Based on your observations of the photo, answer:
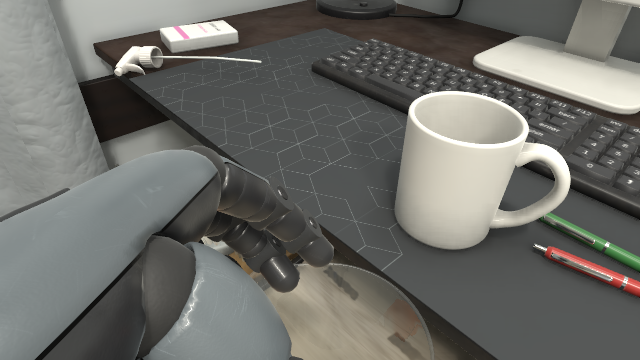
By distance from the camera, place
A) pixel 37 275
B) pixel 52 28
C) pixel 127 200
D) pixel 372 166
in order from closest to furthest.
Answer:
pixel 37 275, pixel 127 200, pixel 372 166, pixel 52 28

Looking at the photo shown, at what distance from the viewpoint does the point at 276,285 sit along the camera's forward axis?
0.199 meters

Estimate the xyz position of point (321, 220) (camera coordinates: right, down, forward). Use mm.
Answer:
(1, 33, 336)

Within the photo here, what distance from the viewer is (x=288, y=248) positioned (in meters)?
0.190

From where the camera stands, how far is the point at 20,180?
0.627 m

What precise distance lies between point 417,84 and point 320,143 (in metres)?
0.162

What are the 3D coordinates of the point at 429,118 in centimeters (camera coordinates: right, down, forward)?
(8.5, -4.8, 32.1)

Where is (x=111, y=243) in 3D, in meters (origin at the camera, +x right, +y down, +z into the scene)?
(-0.037, 0.011, 0.073)

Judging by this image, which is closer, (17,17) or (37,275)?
(37,275)

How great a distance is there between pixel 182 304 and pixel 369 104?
0.450 metres

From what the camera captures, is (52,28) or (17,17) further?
(52,28)

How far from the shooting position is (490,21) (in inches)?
31.65

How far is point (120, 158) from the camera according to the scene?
2.623 ft

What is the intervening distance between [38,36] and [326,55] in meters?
0.386

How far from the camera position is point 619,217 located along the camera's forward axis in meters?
0.348

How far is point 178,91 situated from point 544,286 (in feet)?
1.479

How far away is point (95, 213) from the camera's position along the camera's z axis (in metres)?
0.077

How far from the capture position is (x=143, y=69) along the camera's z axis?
0.585 meters

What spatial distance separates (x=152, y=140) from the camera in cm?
82.9

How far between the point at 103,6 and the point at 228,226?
64.3cm

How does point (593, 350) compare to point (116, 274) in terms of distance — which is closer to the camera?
point (116, 274)

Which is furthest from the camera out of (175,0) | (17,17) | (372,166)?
(175,0)
